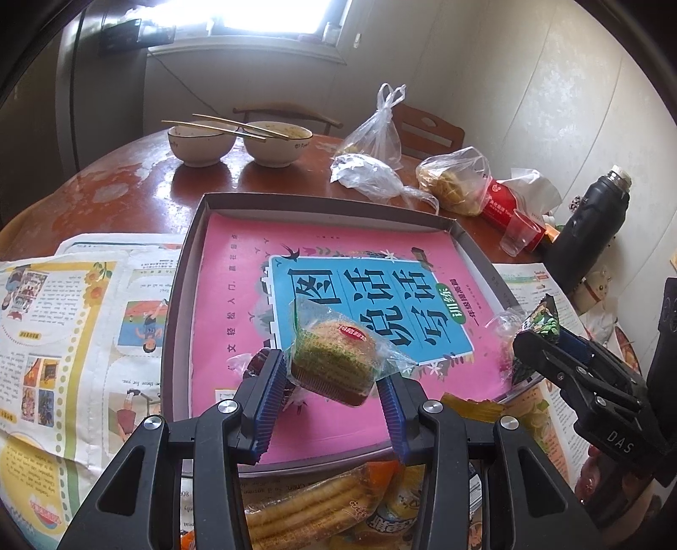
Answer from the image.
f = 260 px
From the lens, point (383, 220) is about 29 centimeters away.
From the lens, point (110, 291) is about 16 centimeters away.
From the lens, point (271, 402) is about 9 centimeters away.
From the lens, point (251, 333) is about 17 centimeters away.
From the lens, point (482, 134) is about 92 centimeters away.
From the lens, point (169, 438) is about 6 centimeters away.
